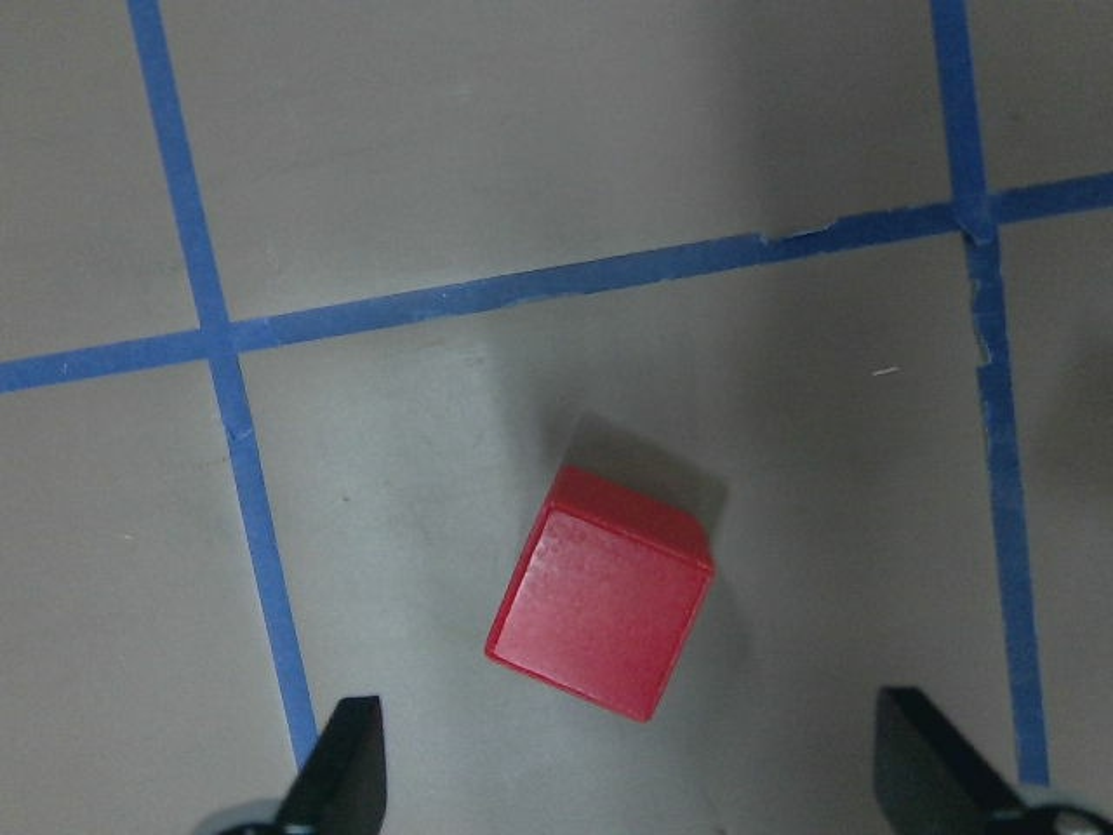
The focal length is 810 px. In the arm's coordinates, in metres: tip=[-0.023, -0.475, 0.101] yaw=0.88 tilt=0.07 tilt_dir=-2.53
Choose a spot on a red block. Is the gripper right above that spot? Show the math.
Red block: at (616, 569)
Going straight down, the gripper lands at: (623, 621)
Error right in the image ≈ -0.002 m
Error up in the image ≈ 0.014 m
Image right, in the arm's axes = (cos(yaw), sin(yaw)) = (cos(0.88), sin(0.88)) = (0.637, 0.771)
Image up, in the arm's axes = (-sin(yaw), cos(yaw)) = (-0.771, 0.637)
Move = error right × image right + error up × image up = -0.002 × (0.637, 0.771) + 0.014 × (-0.771, 0.637) = (-0.012, 0.007) m
Goal = tip + move = (-0.023, -0.475) + (-0.012, 0.007) = (-0.035, -0.468) m
Length of the move = √((-0.012)² + 0.007²) = 0.014 m
Lined up (within 0.02 m)? 0.014 < 0.02, so yes
